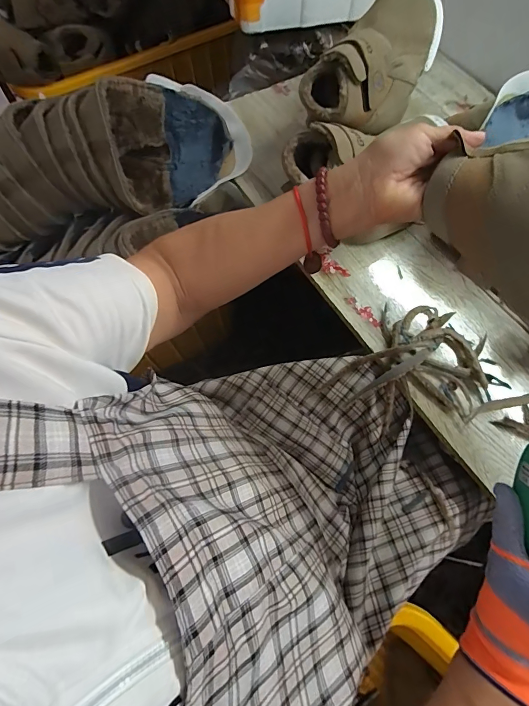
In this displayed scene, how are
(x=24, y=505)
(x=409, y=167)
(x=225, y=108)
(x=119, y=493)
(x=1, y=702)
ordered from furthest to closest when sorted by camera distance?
(x=225, y=108) → (x=409, y=167) → (x=119, y=493) → (x=24, y=505) → (x=1, y=702)

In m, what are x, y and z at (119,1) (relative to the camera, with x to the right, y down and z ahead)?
(-0.358, -0.886, 0.925)

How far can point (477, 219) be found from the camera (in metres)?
0.25

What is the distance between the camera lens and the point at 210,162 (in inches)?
24.90

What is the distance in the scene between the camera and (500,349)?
0.51 m

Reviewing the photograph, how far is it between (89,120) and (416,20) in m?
0.53

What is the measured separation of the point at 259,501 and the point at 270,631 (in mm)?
83

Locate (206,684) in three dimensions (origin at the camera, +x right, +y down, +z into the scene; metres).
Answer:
(-0.026, 0.158, 0.190)

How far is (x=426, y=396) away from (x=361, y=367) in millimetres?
96

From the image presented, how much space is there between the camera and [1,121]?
601 millimetres

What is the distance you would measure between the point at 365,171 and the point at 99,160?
1.556 ft

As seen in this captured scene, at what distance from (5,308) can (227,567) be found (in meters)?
0.18

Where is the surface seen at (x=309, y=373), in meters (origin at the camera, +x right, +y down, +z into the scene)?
(0.065, 0.027, 0.506)

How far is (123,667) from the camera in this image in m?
0.18

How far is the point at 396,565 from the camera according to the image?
44.4cm

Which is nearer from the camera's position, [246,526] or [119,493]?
[119,493]

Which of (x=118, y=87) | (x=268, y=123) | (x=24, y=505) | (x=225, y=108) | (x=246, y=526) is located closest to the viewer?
(x=24, y=505)

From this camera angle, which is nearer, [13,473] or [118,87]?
[13,473]

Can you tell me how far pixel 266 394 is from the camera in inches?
19.44

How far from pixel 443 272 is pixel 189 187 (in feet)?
1.47

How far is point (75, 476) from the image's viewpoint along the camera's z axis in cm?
19.4

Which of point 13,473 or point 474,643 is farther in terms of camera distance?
point 474,643

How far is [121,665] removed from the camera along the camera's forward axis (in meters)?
0.17
